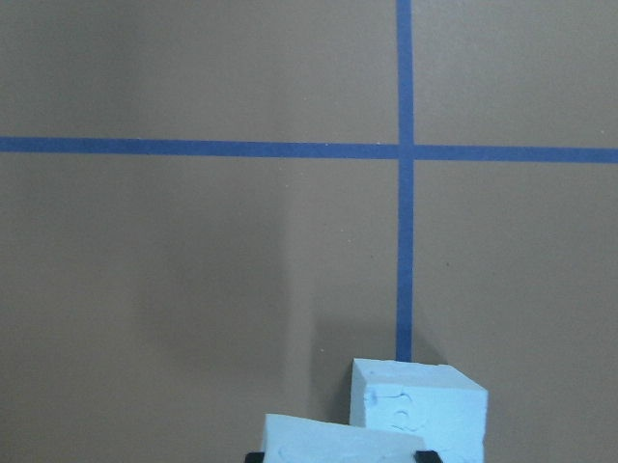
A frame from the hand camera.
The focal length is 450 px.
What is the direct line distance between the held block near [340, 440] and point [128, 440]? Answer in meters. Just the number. 0.174
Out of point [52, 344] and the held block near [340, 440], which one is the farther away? point [52, 344]
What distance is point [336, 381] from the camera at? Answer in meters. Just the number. 0.279
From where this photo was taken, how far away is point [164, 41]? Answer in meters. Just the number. 0.292
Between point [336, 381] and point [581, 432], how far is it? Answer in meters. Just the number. 0.157
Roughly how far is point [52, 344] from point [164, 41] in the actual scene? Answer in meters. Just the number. 0.206
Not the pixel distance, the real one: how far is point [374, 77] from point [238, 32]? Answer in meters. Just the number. 0.093
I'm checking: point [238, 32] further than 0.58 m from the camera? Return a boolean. False
